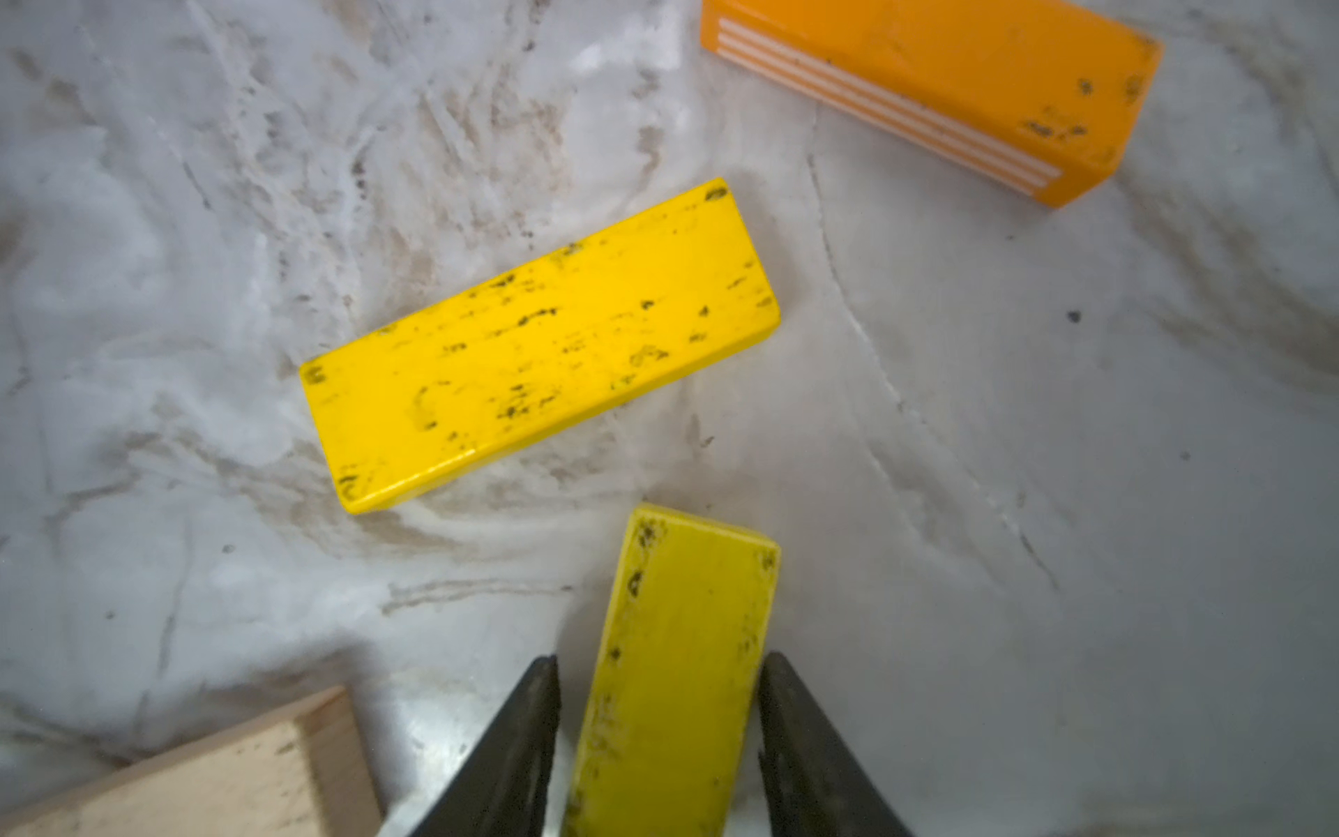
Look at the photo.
Q1. Could you tell me whether the yellow block @ (x=616, y=315) would fit into a gap 5 cm wide? (Y/N)
A1. Y

Q2. Quick question, how long is the yellow block @ (x=616, y=315) (cm)?
A2. It measures roughly 8.9 cm.

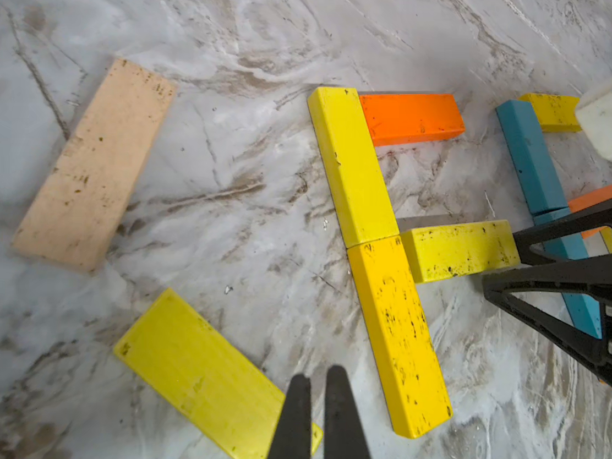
Q3. Could you tell me whether the orange crossbar @ (x=404, y=117) would fit into a gap 2 cm wide? (Y/N)
A3. N

Q4. Quick question, how long is the beige plank @ (x=70, y=222) (cm)?
A4. It measures roughly 8.6 cm.

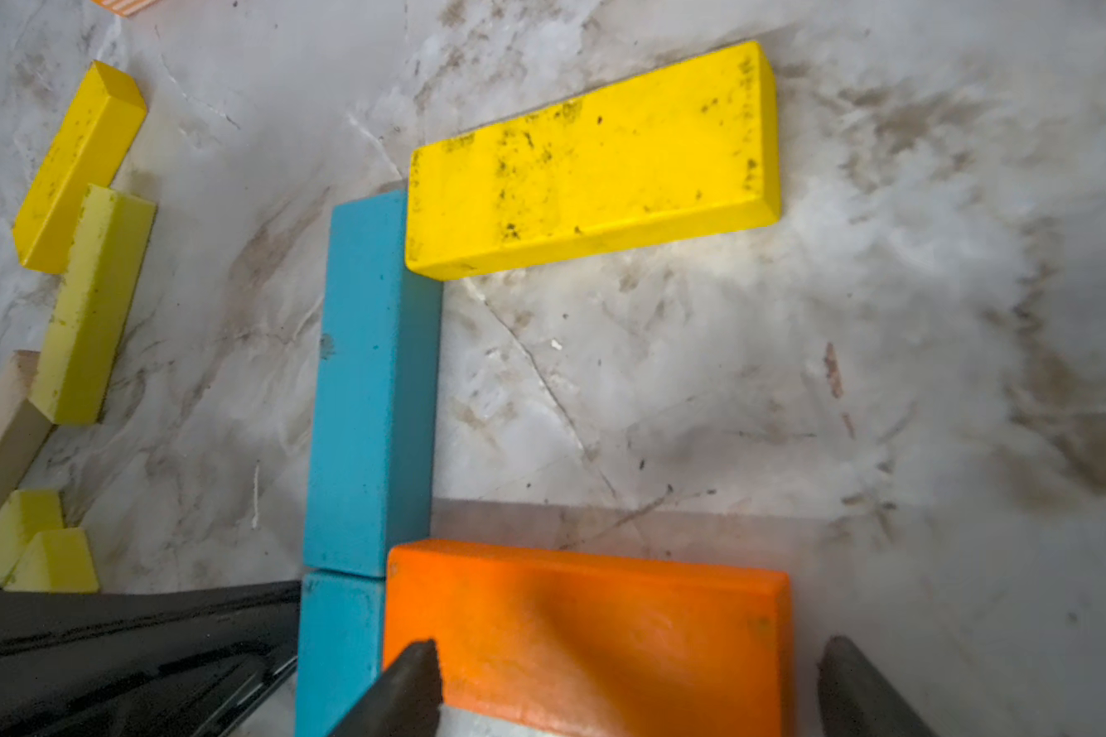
Q5. Quick question, how long is the slanted yellow block @ (x=113, y=228) (cm)?
A5. It measures roughly 8.9 cm.

